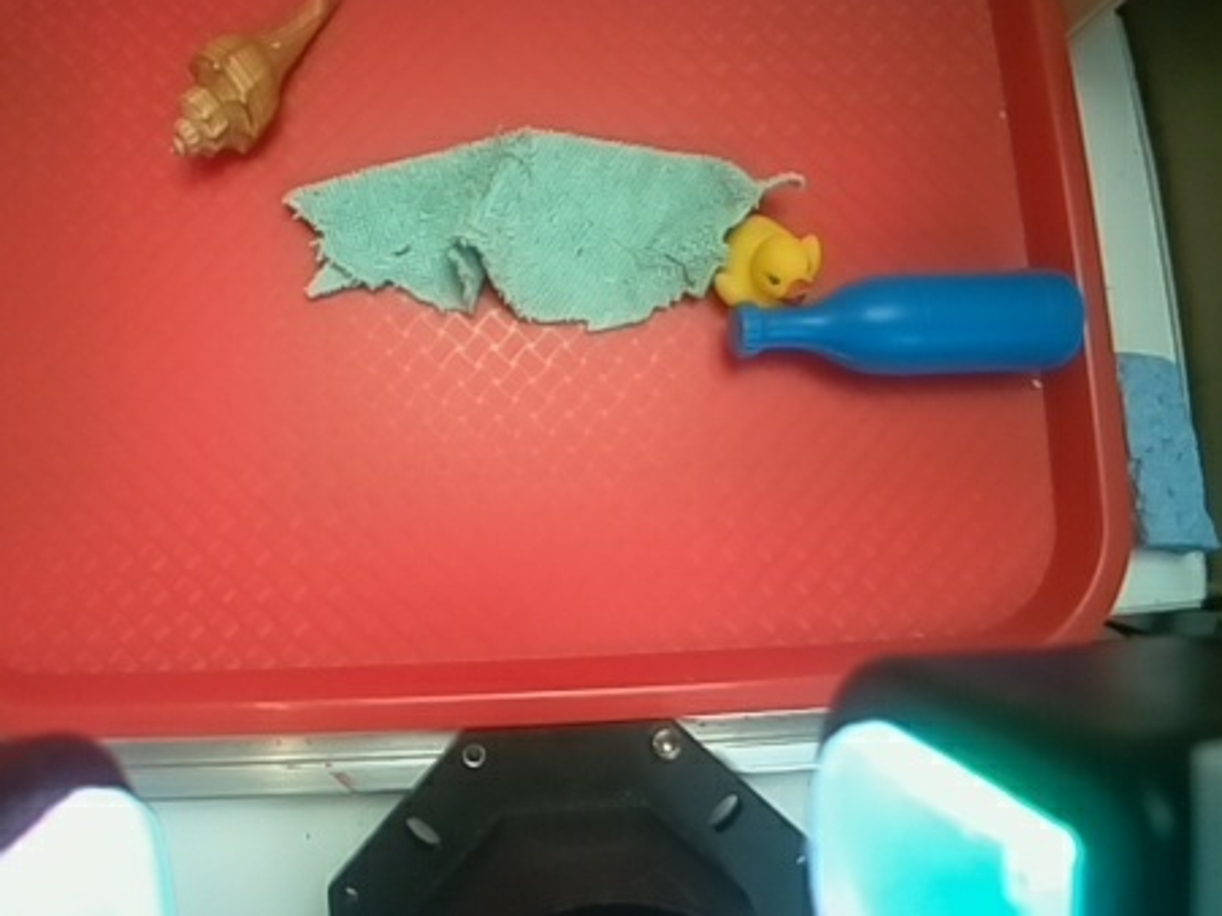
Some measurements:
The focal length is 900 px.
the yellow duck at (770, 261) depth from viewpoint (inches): 11.5
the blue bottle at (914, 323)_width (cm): 3.2
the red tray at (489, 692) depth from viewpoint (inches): 11.0
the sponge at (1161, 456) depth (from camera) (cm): 29.1
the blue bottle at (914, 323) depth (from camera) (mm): 282
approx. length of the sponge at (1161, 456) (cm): 6.7
